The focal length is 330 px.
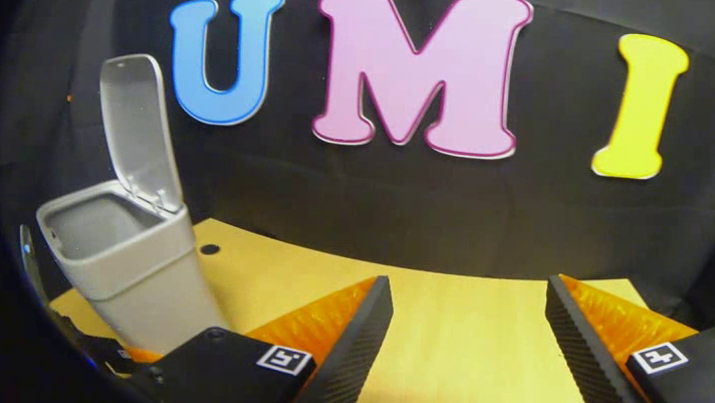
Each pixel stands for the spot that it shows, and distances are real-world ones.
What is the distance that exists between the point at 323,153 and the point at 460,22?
13.96 inches

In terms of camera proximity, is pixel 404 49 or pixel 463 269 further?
pixel 463 269

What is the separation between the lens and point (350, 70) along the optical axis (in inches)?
19.32

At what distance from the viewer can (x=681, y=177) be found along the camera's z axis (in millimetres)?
385

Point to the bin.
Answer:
(128, 258)

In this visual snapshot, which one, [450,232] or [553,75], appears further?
[450,232]

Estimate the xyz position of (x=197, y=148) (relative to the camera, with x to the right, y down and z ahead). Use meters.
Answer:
(-0.404, -0.121, 0.709)

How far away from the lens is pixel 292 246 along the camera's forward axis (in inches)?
31.13

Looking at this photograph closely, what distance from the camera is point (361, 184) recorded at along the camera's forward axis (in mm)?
607

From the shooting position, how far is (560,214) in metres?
0.511

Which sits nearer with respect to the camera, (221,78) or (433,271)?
(221,78)

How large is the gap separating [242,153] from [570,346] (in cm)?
68.3

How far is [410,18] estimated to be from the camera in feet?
1.378

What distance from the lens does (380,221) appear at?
2.115ft

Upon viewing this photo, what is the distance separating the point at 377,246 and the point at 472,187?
26.1 centimetres

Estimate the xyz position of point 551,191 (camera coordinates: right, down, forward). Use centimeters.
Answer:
(34.2, -1.1, 49.3)

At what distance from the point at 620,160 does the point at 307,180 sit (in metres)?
0.602

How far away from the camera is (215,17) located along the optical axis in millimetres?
522
